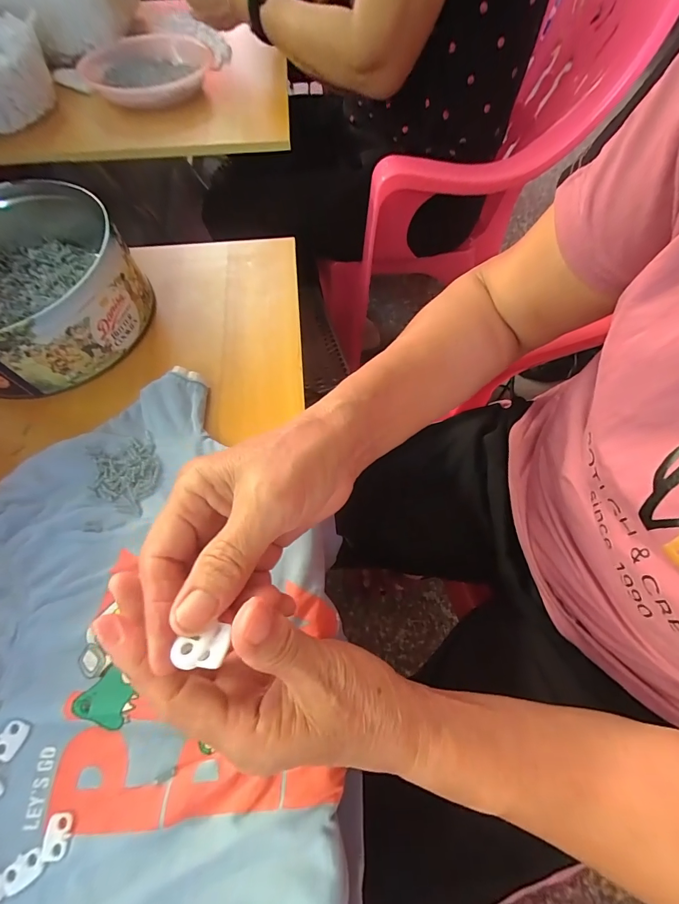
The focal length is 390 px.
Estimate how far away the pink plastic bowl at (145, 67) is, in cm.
62.3
